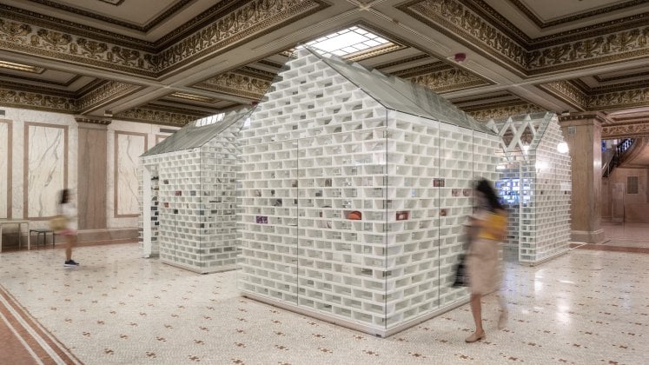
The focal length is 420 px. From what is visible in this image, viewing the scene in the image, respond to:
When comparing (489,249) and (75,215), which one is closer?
(489,249)

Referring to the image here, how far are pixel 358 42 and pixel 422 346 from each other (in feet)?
18.9

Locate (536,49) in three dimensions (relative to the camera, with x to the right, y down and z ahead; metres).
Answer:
(3.94, -2.46, 7.77)

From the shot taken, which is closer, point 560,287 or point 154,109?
point 560,287

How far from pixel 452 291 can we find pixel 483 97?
8.06 metres

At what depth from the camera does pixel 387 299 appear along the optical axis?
4125 mm

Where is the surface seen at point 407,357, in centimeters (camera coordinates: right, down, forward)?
(71, 150, 357)

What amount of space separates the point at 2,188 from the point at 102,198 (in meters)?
2.34

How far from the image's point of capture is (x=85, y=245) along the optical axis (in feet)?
35.8

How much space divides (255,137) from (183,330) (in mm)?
2470

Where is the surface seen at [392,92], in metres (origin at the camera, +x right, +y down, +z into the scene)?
(0.78, -1.04, 4.83)

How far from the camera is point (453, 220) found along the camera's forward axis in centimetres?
504

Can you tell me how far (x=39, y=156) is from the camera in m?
11.2

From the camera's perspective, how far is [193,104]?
1302cm

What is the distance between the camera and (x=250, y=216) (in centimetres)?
550

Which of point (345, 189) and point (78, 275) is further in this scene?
point (78, 275)

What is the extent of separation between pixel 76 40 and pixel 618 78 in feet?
38.4

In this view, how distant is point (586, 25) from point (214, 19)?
6.17 m

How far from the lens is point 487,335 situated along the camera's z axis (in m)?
4.15

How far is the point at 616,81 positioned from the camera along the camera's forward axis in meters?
10.3

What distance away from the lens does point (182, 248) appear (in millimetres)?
7699

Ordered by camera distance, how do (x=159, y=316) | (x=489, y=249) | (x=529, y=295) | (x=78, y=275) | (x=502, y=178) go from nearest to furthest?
(x=489, y=249), (x=159, y=316), (x=529, y=295), (x=78, y=275), (x=502, y=178)

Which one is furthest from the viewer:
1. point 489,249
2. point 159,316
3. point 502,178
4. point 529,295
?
point 502,178
